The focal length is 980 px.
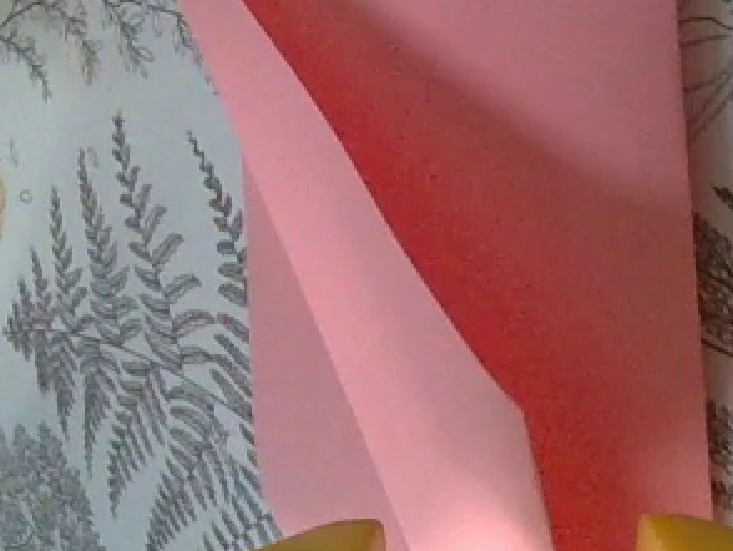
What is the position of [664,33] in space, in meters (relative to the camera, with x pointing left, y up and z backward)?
(-0.034, 0.027, -0.105)

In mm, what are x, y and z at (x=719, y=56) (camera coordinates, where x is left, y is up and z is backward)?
(-40, 25, -104)

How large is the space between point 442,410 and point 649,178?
0.129 ft

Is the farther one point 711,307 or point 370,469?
point 370,469

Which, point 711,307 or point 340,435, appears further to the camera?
point 340,435

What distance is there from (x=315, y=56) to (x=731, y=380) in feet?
0.235

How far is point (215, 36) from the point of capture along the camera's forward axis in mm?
146

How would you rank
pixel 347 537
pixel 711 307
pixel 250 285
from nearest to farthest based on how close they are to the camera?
pixel 347 537 → pixel 711 307 → pixel 250 285

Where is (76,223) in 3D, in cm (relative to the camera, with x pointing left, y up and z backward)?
(6.6, 1.2, -23.4)

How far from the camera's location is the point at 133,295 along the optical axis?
0.713ft

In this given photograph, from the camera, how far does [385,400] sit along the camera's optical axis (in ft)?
0.447

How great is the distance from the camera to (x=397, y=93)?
0.428 ft

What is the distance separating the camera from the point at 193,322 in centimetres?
20.0

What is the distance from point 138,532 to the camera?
231 millimetres

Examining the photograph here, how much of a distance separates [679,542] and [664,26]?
2.22 inches

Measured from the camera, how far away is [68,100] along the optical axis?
229 millimetres

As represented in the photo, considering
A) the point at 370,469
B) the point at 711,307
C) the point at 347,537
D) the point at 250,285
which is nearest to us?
the point at 347,537

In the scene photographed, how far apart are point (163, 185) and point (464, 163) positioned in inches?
3.68

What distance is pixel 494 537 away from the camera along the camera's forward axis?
122mm

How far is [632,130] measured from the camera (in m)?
0.110

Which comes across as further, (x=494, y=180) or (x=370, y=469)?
(x=370, y=469)

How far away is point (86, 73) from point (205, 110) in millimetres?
49

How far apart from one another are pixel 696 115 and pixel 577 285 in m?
0.025
